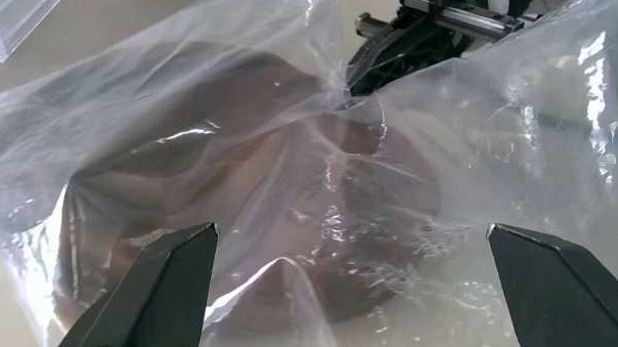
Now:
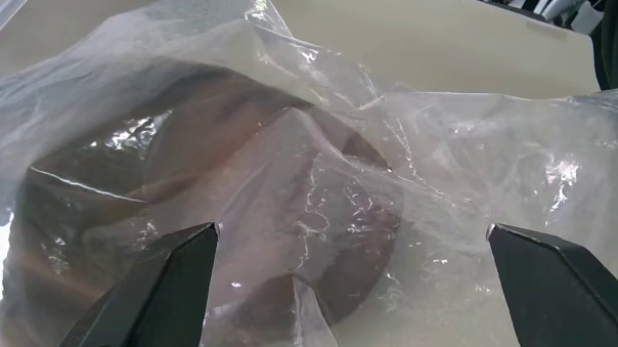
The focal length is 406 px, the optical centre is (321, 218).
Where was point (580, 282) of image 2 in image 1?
on the gripper
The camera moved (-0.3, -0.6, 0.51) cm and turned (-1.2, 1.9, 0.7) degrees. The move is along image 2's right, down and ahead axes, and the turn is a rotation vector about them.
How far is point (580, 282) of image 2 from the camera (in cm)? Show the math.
Match in image 1: it moves with the camera, so can't triangulate
Depth by eye ≈ 7.1 cm
